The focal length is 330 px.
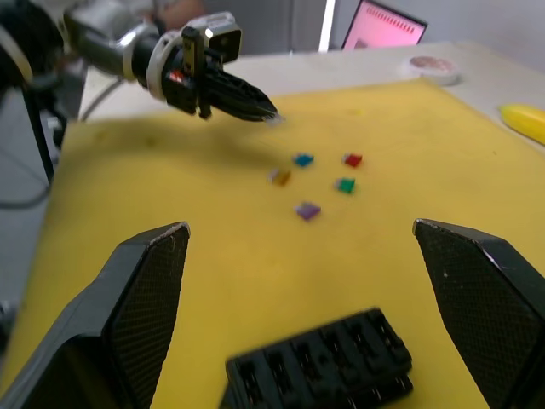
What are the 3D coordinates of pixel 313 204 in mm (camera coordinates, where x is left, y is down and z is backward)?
(-36, 2, -302)

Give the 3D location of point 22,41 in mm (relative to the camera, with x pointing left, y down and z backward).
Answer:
(218, -141, -289)

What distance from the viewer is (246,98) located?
32.6 centimetres

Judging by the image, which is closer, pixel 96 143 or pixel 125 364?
pixel 125 364

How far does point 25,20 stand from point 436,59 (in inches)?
26.78

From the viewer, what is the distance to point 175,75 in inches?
12.61

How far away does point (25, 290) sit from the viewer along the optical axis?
228 mm

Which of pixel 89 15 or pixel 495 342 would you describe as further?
pixel 89 15

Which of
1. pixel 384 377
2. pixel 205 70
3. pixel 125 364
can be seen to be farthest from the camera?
pixel 205 70

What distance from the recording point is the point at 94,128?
1.258 ft

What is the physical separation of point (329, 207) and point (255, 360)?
16.2cm

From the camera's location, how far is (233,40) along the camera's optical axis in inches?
13.94

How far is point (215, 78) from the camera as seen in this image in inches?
12.74

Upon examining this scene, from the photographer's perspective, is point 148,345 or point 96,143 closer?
point 148,345

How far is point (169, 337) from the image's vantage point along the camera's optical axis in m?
0.085

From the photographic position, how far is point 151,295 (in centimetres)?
7.2

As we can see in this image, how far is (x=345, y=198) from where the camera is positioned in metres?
0.312

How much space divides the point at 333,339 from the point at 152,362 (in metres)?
0.135

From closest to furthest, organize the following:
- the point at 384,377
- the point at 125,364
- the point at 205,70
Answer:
the point at 125,364
the point at 384,377
the point at 205,70

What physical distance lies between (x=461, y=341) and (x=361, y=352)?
0.111 metres

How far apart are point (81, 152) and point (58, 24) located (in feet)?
0.406

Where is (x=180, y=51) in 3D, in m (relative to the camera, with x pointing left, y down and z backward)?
(0.087, -0.143, -0.316)
